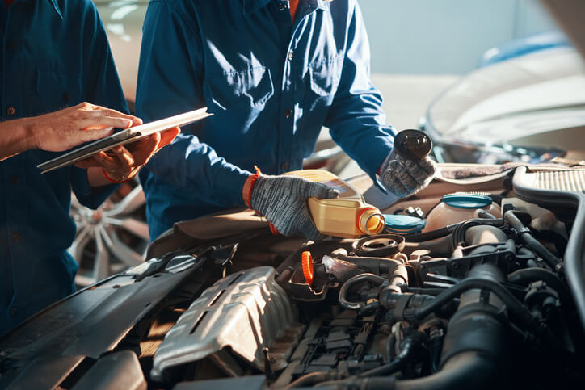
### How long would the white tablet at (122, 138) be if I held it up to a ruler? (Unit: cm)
24cm

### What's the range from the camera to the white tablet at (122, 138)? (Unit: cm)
118cm

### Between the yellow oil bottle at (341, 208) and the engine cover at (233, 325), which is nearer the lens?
the engine cover

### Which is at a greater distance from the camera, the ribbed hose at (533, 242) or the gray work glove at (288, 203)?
the gray work glove

